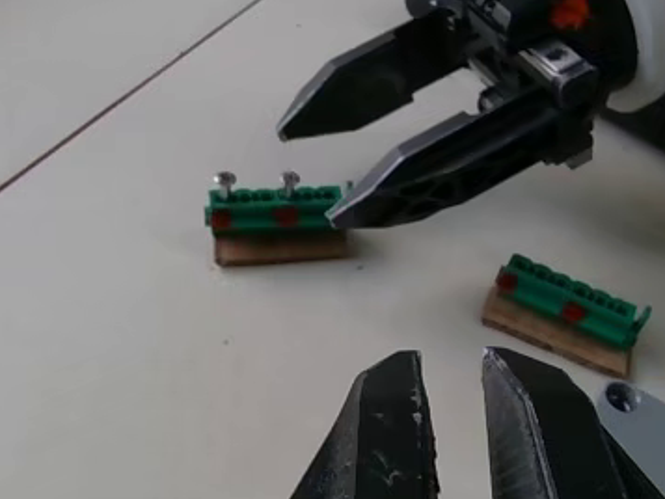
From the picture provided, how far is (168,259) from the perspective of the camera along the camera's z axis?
247 millimetres

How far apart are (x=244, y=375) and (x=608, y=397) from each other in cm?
10.6

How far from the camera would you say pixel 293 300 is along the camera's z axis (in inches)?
9.40

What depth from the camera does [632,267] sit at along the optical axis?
0.857ft

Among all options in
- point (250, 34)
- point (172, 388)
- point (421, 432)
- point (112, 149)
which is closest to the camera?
point (421, 432)

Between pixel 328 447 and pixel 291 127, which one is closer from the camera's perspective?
pixel 328 447

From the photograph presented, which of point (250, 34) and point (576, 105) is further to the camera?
point (250, 34)

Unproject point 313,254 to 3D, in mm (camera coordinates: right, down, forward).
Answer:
(-6, 2, 250)

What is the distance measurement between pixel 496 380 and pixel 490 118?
14.9 centimetres

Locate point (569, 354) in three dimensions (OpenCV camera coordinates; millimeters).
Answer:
(76, 34, 230)

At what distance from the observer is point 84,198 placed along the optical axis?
0.860ft

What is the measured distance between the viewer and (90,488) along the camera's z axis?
0.19 meters

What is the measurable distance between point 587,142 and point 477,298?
0.06 metres

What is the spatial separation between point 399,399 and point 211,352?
0.493ft

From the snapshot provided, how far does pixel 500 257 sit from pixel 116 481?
0.479ft

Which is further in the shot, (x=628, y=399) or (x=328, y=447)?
(x=628, y=399)

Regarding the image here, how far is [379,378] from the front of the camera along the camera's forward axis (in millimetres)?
84

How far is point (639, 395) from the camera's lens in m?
0.16

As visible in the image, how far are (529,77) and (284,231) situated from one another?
9.3 cm

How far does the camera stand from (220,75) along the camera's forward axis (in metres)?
0.32

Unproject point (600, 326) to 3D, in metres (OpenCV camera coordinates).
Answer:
(0.085, 0.024, 0.226)

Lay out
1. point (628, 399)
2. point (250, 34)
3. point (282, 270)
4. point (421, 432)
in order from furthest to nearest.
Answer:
point (250, 34) > point (282, 270) > point (628, 399) > point (421, 432)

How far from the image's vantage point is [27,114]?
28.9 cm
